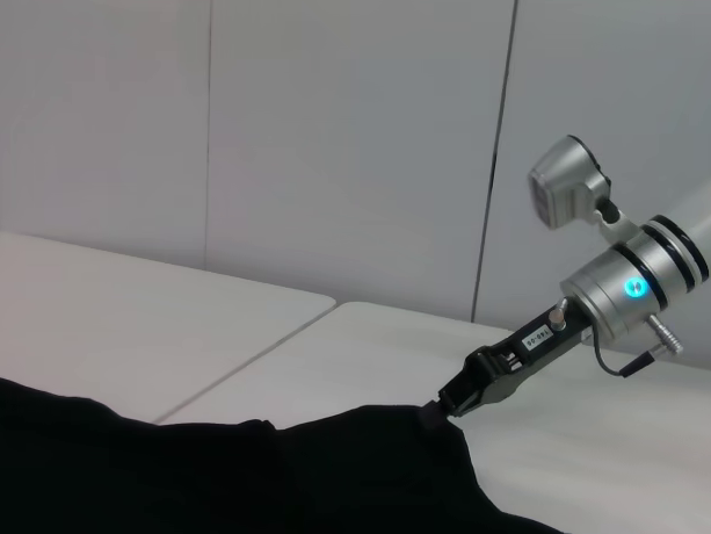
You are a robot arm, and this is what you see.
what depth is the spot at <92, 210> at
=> 973 mm.
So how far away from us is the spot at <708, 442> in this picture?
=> 587 mm.
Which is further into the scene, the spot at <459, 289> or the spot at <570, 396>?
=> The spot at <459, 289>.
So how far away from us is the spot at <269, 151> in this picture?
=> 886 mm.
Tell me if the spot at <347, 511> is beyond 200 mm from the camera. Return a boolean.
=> True
